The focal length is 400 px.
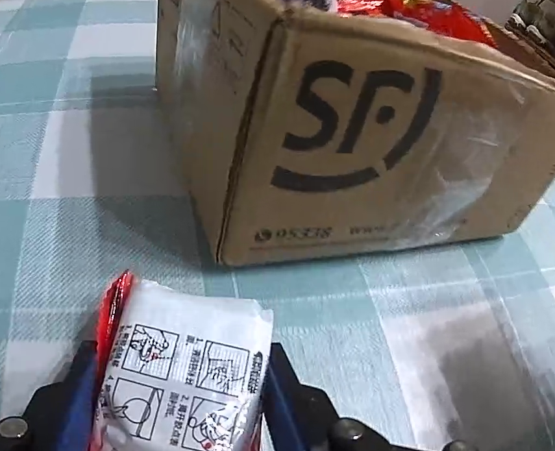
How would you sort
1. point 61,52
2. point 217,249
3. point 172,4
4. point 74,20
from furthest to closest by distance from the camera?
point 74,20 → point 61,52 → point 172,4 → point 217,249

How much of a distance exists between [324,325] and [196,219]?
0.244 feet

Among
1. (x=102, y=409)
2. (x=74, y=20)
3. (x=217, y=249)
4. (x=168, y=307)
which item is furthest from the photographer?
(x=74, y=20)

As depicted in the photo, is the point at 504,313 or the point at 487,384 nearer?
the point at 487,384

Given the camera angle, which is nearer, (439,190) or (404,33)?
(404,33)

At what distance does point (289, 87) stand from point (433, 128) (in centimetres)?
5.9

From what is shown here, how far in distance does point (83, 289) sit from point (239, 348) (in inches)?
2.98

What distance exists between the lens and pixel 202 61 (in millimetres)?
145

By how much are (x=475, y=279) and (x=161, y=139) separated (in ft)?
0.636

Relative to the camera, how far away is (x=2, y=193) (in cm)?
15.9

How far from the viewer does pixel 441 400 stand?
153mm

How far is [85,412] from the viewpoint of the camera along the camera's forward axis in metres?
0.079

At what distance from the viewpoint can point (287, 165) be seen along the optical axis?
0.408ft

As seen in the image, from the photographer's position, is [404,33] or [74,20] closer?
[404,33]

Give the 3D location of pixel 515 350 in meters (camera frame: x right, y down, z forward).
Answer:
(0.134, 0.063, 0.183)

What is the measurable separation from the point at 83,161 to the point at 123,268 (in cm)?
7.1

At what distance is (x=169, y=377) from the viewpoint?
0.304 feet

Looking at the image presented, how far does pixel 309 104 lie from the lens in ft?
0.358

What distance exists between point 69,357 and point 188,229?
77 millimetres

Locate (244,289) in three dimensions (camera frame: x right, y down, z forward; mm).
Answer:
(-13, 26, 162)

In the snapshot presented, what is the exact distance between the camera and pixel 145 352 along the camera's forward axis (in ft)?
0.310

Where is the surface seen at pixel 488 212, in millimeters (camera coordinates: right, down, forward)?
(115, -8, 194)

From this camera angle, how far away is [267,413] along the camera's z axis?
0.326 feet
